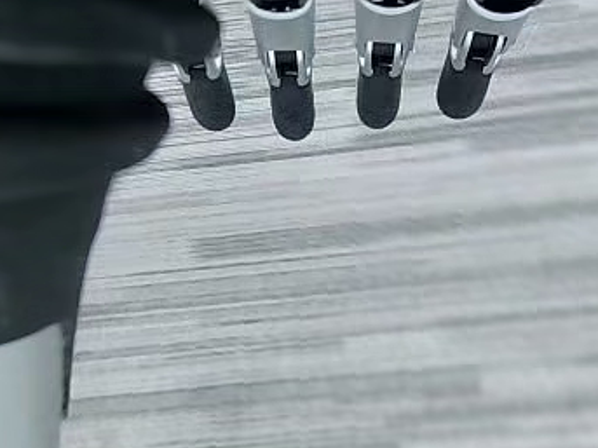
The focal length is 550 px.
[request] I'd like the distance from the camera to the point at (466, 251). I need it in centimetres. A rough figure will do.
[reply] It's 62 centimetres away.
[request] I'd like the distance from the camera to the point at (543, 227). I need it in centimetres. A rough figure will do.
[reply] It's about 62 centimetres away.
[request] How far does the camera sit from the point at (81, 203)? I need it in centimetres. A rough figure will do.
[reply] Roughly 6 centimetres.
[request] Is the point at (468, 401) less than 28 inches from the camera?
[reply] Yes.
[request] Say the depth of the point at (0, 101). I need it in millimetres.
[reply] 49 millimetres, roughly.
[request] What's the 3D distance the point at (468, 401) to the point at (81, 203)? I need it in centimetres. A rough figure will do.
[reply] It's about 57 centimetres.
